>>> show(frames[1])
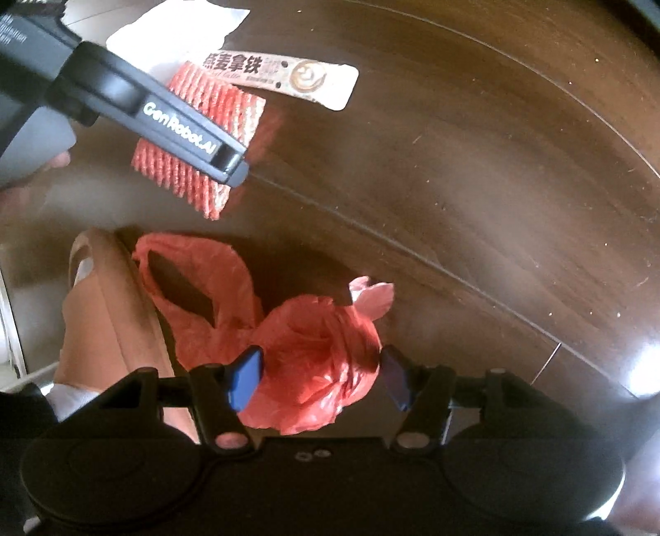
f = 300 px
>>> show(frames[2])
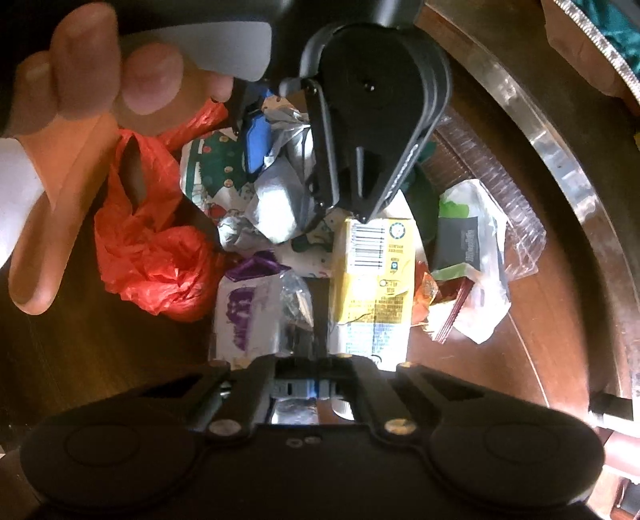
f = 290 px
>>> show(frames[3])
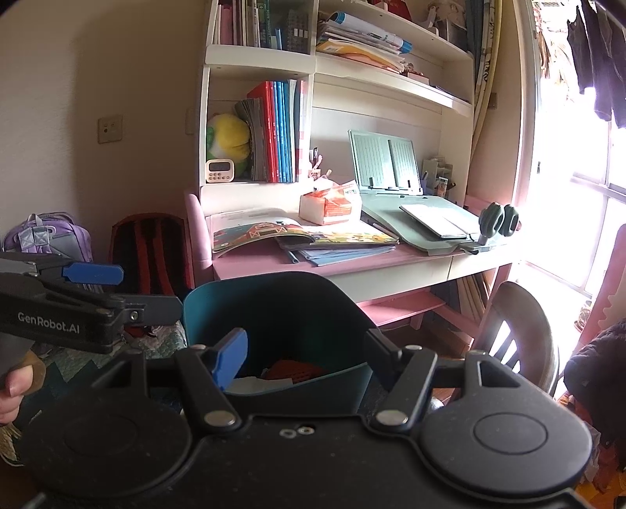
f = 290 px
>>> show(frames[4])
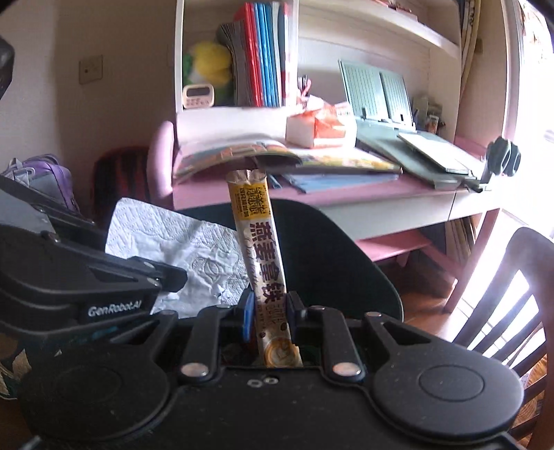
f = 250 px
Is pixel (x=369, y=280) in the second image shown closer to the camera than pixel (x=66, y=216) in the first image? Yes.
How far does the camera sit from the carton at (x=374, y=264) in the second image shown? 0.169 m.
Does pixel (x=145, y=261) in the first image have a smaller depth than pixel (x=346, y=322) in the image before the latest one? Yes.
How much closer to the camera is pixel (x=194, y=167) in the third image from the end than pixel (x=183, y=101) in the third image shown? 0.551 m.
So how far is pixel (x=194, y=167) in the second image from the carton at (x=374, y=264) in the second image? 0.143 m.
